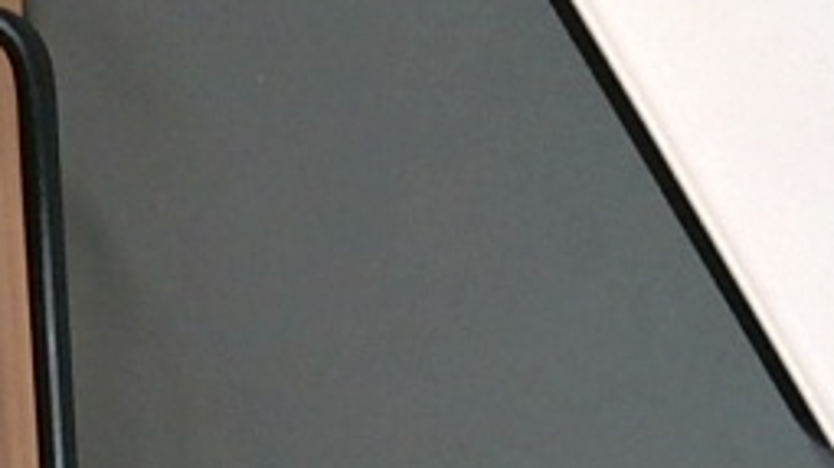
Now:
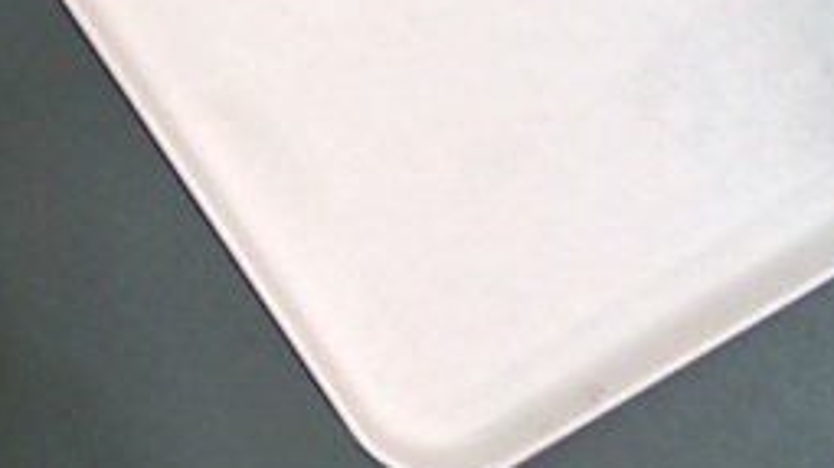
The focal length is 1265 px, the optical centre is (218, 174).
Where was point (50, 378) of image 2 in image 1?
[527, 382]
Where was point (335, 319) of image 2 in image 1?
[811, 334]
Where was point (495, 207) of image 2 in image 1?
out of view
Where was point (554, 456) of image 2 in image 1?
out of view
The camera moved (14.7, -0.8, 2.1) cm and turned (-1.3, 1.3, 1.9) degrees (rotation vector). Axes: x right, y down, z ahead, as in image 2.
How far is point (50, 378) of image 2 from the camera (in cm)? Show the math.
Same point in image 1: (527, 382)
Lens distortion: small
Without the rotation = (527, 382) rotated by (1.3, -1.3, -1.9) degrees = (502, 342)
Disparity in x = 502 − 50 = 452 px
Pixels from centre = 502 − 218 = 284 px
Depth = (focal length × move right − pixels from centre × move ahead) / disparity = (1265 × 14.7 − 284 × 2.1) / 452 = (18595.5 − 596.4) / 452 = 17999.1 / 452 = 39.8 cm
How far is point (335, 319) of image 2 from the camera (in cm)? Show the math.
Same point in image 1: (811, 334)
Lens distortion: small
Without the rotation = (811, 334) rotated by (1.3, -1.3, -1.9) degrees = (779, 284)
Disparity in x = 779 − 335 = 444 px
Pixels from centre = 779 − 218 = 561 px
Depth = (focal length × move right − pixels from centre × move ahead) / disparity = (1265 × 14.7 − 561 × 2.1) / 444 = (18595.5 − 1178.1) / 444 = 17417.4 / 444 = 39.2 cm
